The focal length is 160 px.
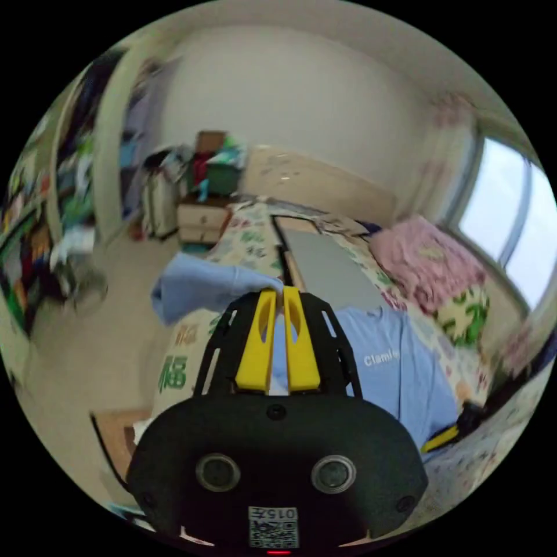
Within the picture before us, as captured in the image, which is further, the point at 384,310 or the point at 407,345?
the point at 384,310

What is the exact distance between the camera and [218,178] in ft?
4.611

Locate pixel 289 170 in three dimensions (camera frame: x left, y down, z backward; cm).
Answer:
(-12.1, -137.2, -168.4)

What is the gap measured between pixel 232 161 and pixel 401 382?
2.112 m

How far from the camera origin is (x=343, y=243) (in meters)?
1.398

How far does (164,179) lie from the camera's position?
1.234 metres

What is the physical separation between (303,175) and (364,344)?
1.980 m

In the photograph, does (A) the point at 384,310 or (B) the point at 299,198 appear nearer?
(A) the point at 384,310

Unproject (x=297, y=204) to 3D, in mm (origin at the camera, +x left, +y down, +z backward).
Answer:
(-239, -1049, -1992)

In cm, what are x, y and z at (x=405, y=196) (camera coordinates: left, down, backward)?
(-190.3, -132.6, -180.5)

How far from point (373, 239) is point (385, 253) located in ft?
0.824

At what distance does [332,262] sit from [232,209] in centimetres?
99.0

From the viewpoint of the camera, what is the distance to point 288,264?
856 mm

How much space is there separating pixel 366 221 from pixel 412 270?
157.4 cm

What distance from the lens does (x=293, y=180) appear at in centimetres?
177.6

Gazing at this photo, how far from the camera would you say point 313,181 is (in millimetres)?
1805

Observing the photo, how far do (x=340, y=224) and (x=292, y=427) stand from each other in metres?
1.882

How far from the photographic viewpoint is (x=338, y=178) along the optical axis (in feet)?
5.911

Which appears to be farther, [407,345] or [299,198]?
[299,198]

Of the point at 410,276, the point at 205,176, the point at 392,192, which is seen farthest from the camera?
the point at 392,192

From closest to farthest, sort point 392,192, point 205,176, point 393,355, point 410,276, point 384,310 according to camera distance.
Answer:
point 393,355 → point 384,310 → point 410,276 → point 205,176 → point 392,192

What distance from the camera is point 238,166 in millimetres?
1475

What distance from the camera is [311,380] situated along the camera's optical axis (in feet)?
0.202
